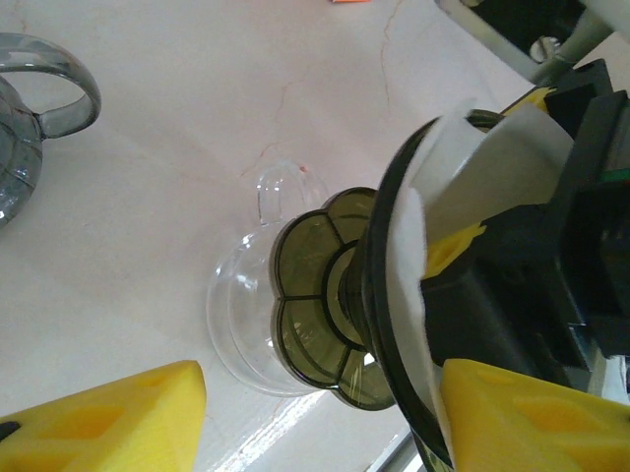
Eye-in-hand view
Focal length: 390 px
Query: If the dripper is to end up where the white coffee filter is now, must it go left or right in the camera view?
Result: Right
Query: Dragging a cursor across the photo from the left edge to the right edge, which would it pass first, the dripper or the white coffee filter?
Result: The dripper
